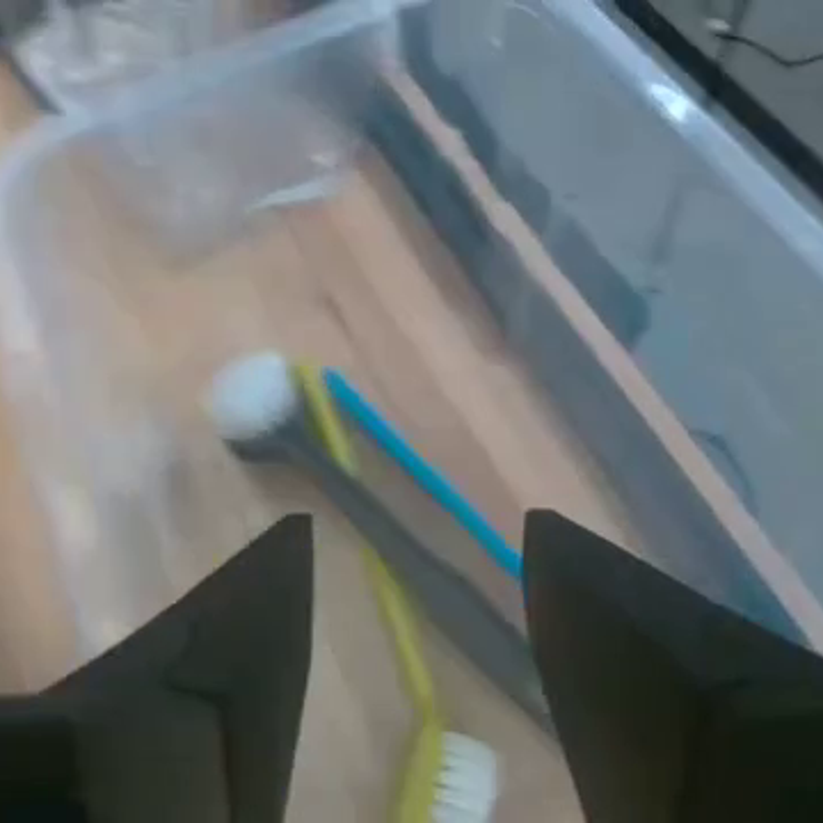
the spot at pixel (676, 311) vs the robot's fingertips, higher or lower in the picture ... Higher
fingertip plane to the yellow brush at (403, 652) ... 12.9cm
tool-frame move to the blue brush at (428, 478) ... 2.0cm to the right, 7.4cm down and 17.9cm forward
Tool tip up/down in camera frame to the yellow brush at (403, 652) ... Down
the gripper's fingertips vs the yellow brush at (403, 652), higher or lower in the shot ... Higher
